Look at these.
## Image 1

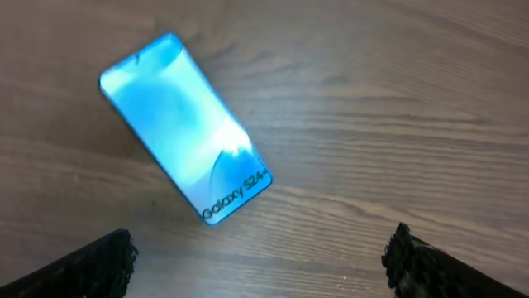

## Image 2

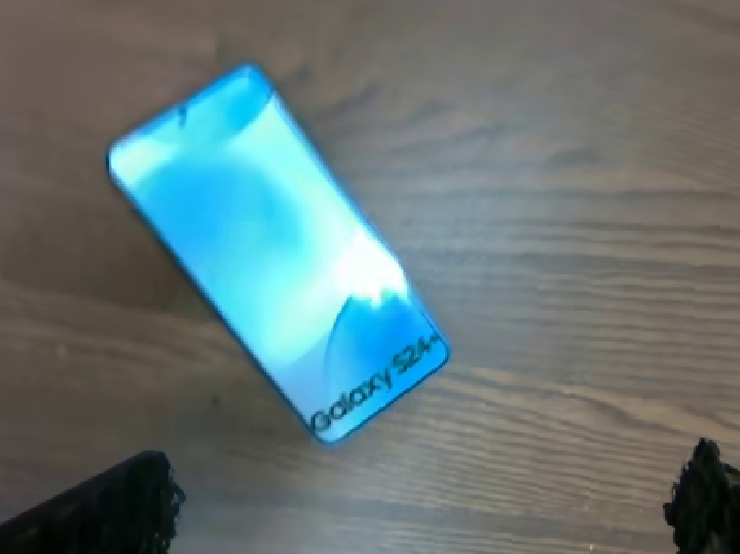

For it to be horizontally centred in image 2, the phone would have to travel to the right.
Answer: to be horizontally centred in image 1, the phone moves right.
